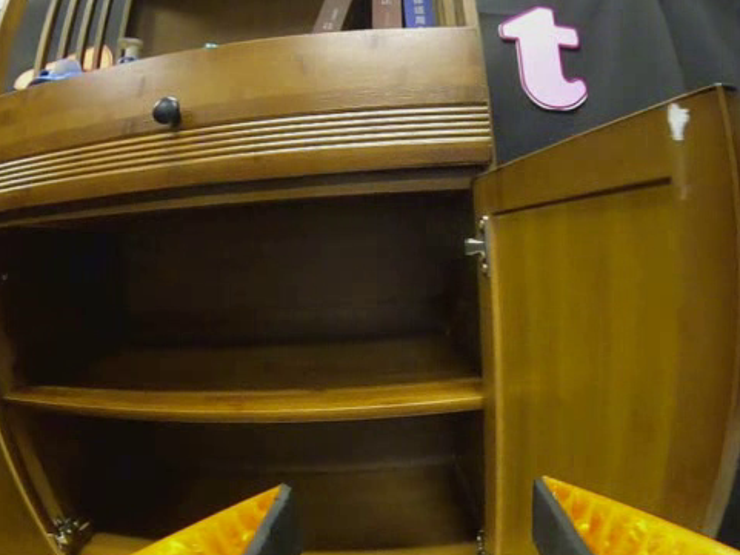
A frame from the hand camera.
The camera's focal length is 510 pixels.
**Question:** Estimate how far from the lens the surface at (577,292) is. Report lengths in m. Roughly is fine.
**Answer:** 0.26 m.

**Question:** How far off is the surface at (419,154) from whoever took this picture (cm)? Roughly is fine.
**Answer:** 41 cm.

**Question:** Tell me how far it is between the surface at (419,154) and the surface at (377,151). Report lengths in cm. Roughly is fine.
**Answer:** 4 cm.

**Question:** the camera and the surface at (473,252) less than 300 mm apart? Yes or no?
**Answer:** No.

